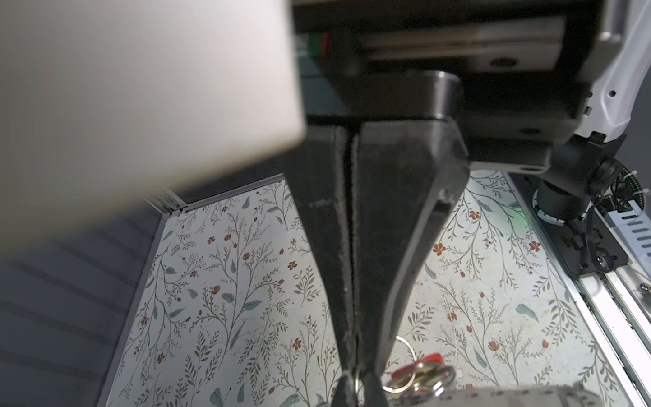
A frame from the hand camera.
Prompt: Give me the difference in range between pixel (532, 250) and pixel (364, 363), the first being farther.
Response: 0.300 m

Prompt: Give me the difference in range between pixel (57, 278) and pixel (596, 333), the first being farther.
Response: 0.239 m

Prompt: Give me the difference in range between pixel (2, 279) and pixel (496, 11), the first being farther.
Response: 0.430 m

Prompt: How far is pixel (54, 312) from where the picture was taken?
Response: 0.536 m

Prompt: Now find how far pixel (532, 250) is from pixel (496, 11).
Response: 0.430 m

